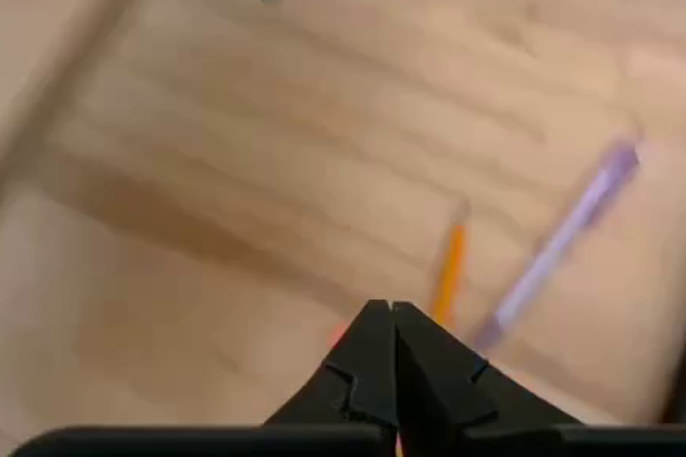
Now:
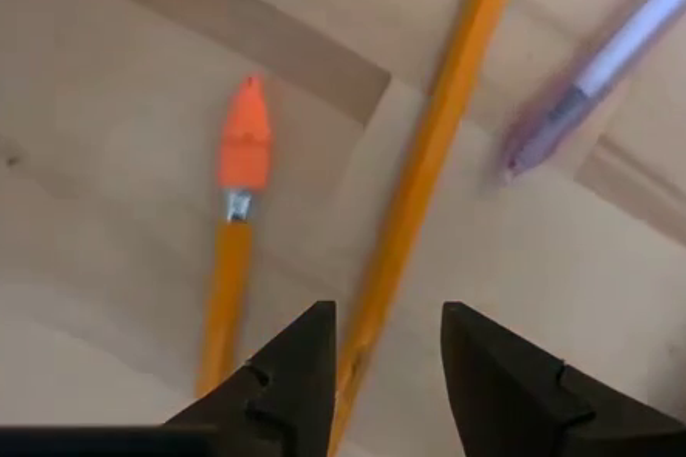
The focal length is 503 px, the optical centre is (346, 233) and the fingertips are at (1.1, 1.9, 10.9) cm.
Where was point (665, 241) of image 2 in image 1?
[560, 393]
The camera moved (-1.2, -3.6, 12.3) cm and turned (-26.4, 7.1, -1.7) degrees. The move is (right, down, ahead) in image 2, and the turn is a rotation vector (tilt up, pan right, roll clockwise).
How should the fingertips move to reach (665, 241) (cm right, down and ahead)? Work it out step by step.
Same point in image 1: (560, 393)
Lens distortion: small
Without the rotation = (560, 393) rotated by (26.4, -7.1, 1.7) degrees = (481, 159)
Disparity in x = 481 - 665 = -184 px
Pixels from centre = 481 - 346 = 135 px
Depth = (focal length × move right - pixels from centre × move ahead) / disparity = (503 × (-1.2) - 135 × 12.3) / (-184) = (-603.6 - 1660.5) / (-184) = -2264.1 / (-184) = 12.3 cm
Right of the camera = (x - centre x) × depth / focal length = (665 - 346) × 12.3 / 503 = 7.8 cm
Down from the camera = (y - centre y) × depth / focal length = (241 - 233) × 12.3 / 503 = 0.2 cm
Offset = (right, down, depth) - fingertips = (7.8, 0.2, 12.3) - (1.1, 1.9, 10.9) = (6.7, -1.7, 1.4) cm
Would the fingertips close on that exact spot? no
